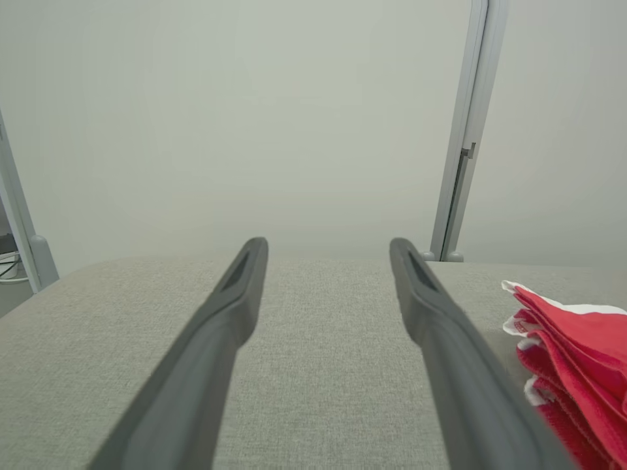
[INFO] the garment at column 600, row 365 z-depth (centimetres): 18.2
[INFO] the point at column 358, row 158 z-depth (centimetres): 68.7
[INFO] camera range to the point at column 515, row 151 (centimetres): 65.3
